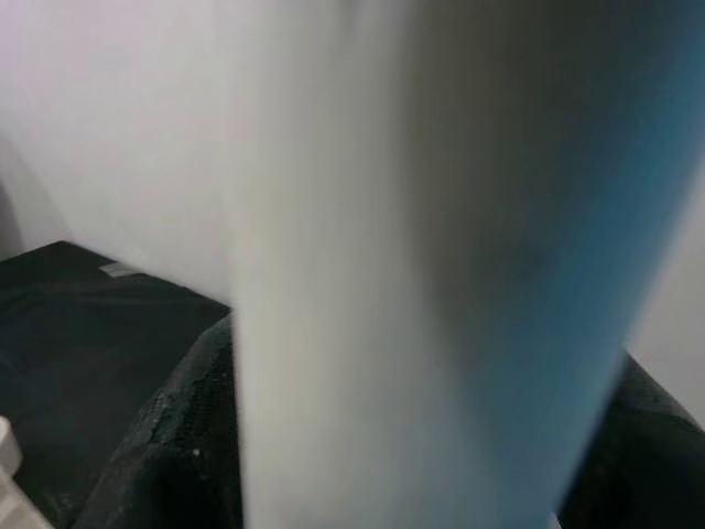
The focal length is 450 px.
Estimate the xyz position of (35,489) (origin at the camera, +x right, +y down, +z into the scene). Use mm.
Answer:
(-240, 173, 347)

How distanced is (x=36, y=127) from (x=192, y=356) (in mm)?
888

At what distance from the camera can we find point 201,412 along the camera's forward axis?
0.07 metres

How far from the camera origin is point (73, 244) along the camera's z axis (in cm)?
79.9

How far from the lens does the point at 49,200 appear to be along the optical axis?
0.81m

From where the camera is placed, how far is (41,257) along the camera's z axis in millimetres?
759

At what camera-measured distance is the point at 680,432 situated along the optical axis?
6.3 centimetres

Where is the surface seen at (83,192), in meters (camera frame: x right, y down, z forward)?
(-0.454, -0.122, 0.769)

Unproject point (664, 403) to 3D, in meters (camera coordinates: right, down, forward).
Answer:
(0.050, 0.022, 0.071)

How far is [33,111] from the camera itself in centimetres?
76.1

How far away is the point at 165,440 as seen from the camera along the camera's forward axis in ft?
0.20

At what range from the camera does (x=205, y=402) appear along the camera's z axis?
0.07 m

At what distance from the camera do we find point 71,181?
77.3cm
